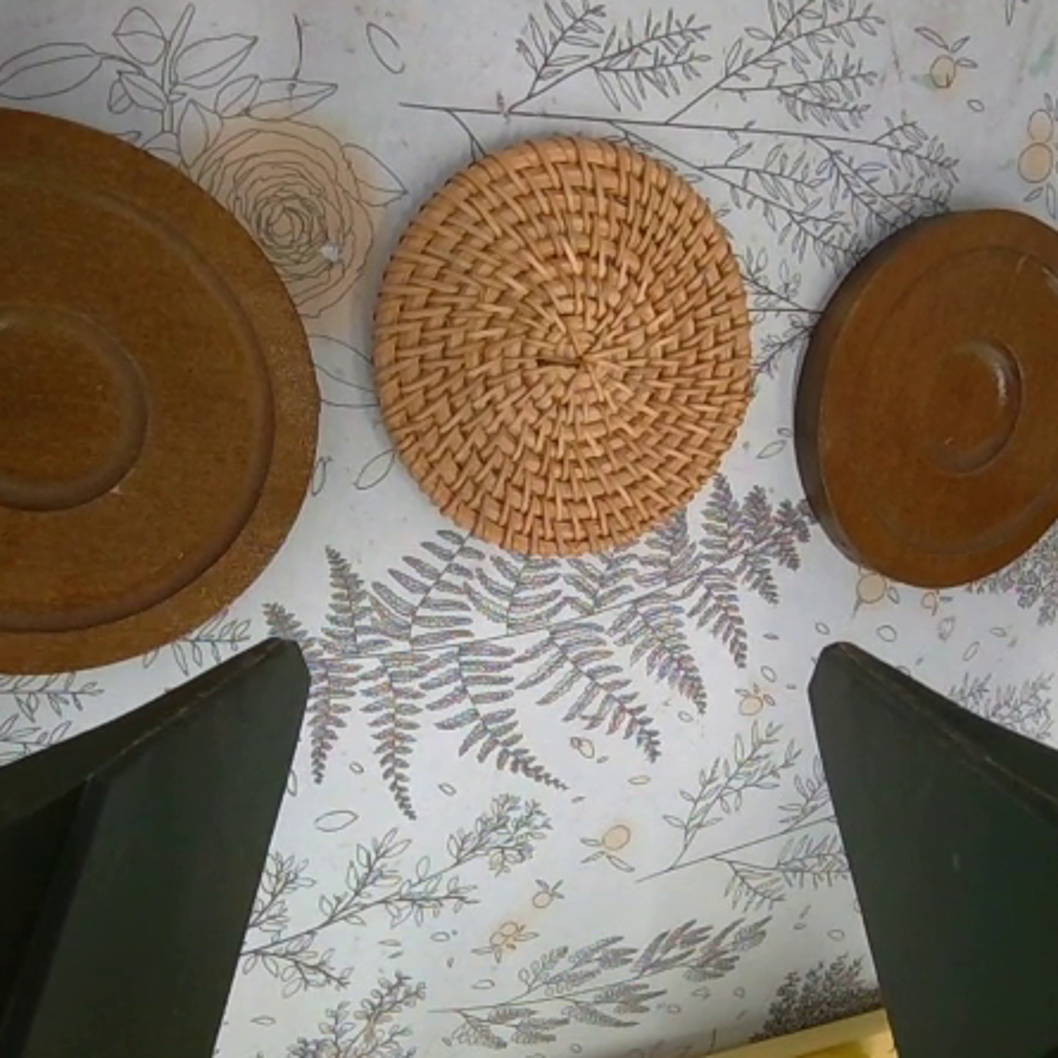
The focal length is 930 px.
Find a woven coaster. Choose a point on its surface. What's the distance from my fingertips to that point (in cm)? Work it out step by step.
Where the fingertips would meet: pixel (556, 660), depth ≈ 14.9 cm
Woven coaster: pixel (559, 322), depth ≈ 21.7 cm
Ahead = object depth − fingertip depth = 21.7 − 14.9 = 6.8 cm
Right of the fingertips ≈ -0.1 cm
Down from the fingertips ≈ -7.1 cm
Total distance = √(ahead² + right² + down²) = √(6.8² + (-0.1)² + (-7.1)²) = 9.8 cm
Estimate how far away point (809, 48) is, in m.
0.230
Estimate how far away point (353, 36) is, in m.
0.191
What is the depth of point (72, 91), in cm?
17.6
